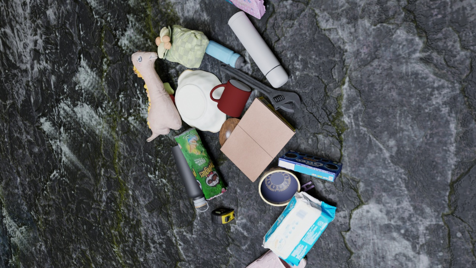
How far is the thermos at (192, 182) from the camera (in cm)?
110.5
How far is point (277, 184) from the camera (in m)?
0.92
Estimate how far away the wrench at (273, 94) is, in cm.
93.9
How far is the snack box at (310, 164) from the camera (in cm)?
89.3
